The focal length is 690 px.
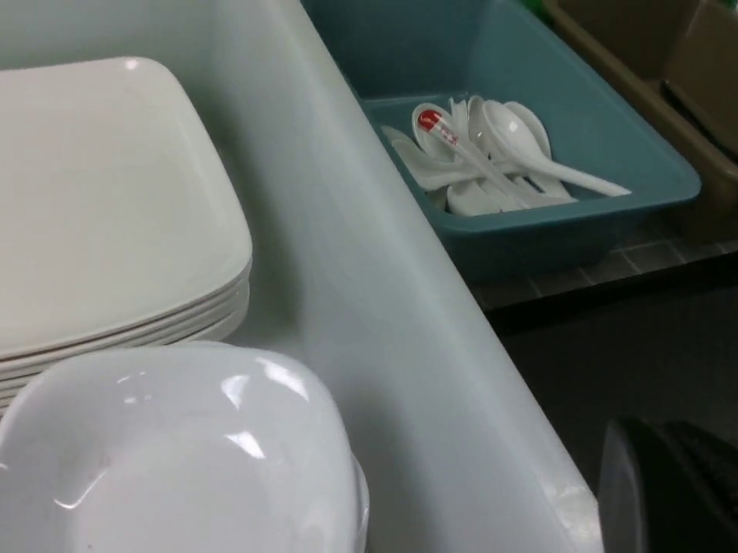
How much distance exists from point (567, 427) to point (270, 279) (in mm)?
210

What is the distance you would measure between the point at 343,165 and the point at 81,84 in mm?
229

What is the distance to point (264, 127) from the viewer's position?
458 mm

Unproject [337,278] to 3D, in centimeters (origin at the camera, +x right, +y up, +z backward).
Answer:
(-1.7, -0.1, -37.0)

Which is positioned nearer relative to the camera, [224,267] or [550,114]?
[224,267]

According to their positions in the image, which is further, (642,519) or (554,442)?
(554,442)

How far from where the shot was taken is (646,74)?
0.76 metres

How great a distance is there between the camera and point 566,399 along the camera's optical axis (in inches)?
17.11

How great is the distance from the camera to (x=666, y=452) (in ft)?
0.33

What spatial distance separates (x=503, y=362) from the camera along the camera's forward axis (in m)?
0.26

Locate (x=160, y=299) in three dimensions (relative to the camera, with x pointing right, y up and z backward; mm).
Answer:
(-108, -12, -365)

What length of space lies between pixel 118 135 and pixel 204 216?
0.313 ft

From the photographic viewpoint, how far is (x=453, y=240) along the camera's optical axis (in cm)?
42.3

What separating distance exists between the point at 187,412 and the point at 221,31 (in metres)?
0.32

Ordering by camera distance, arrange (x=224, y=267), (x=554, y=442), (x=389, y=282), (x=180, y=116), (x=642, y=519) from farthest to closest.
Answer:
(x=180, y=116), (x=224, y=267), (x=389, y=282), (x=554, y=442), (x=642, y=519)

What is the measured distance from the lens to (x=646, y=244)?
57.3cm

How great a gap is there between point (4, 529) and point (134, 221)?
0.21 m

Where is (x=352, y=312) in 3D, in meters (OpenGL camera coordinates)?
(-0.008, -0.019, -0.355)

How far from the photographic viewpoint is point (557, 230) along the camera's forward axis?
456mm

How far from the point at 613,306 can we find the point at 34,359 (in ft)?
1.24

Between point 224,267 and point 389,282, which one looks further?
point 224,267

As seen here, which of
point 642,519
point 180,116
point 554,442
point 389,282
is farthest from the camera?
point 180,116

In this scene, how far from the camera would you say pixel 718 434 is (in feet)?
1.42
